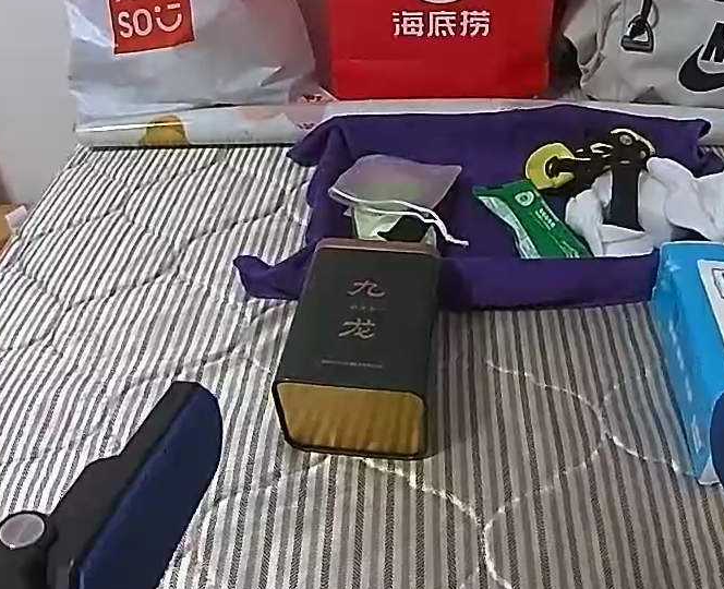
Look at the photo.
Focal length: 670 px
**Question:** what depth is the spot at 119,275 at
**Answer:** Its depth is about 19.9 inches.

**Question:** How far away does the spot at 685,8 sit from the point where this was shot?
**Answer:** The camera is 22.1 inches from the spot at 685,8.

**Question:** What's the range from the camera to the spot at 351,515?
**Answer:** 13.7 inches.

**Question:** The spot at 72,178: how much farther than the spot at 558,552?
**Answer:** Depth difference is 11.5 inches.

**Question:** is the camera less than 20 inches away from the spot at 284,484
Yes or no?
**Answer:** Yes.

